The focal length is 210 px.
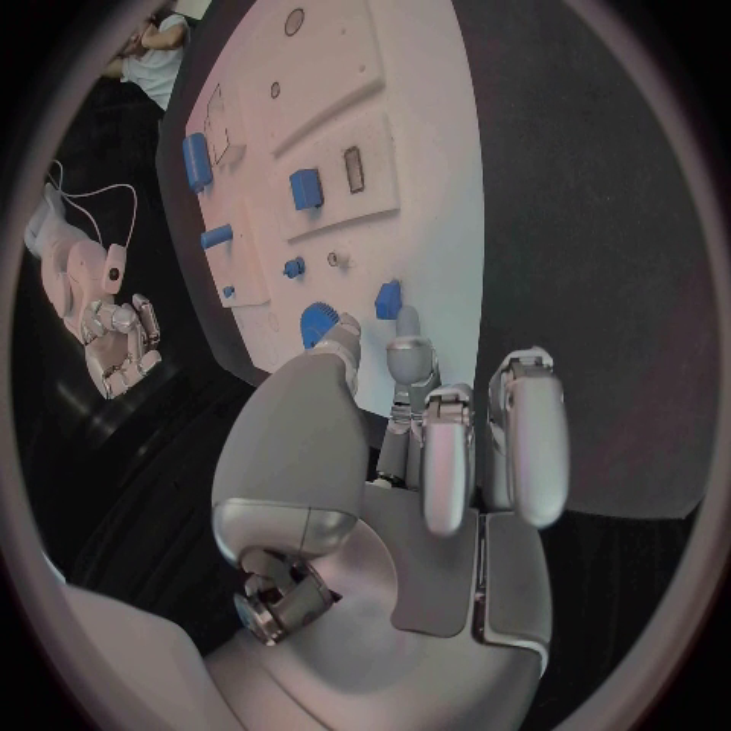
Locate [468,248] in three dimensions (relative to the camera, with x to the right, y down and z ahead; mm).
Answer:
(63, -59, 115)

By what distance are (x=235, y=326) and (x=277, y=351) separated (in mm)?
150

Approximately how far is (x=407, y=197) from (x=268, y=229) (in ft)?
0.507

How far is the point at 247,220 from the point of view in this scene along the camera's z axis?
19.7 centimetres

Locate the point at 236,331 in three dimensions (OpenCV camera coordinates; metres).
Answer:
(-0.265, -0.056, 0.367)

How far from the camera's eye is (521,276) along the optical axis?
107mm

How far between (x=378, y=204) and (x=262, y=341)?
0.268 meters

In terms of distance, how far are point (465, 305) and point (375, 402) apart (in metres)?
0.134

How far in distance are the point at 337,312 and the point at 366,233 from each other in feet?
0.234

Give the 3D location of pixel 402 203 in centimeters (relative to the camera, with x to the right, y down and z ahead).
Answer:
(2.2, -8.6, 12.1)

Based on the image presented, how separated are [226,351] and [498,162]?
1.950 feet

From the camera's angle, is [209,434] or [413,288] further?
[209,434]

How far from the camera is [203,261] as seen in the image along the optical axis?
0.327 meters

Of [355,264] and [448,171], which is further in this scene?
[355,264]

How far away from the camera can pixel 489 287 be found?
12.0 centimetres

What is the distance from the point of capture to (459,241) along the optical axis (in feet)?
0.380

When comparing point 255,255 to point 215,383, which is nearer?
point 255,255

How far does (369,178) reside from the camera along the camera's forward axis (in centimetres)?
11.6

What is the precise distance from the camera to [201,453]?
2.065 ft

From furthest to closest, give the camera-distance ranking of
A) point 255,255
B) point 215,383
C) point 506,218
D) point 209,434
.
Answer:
point 215,383 > point 209,434 > point 255,255 > point 506,218

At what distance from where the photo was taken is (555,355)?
11.4cm

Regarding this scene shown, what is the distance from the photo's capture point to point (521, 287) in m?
0.110

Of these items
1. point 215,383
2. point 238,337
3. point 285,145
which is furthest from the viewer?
point 215,383
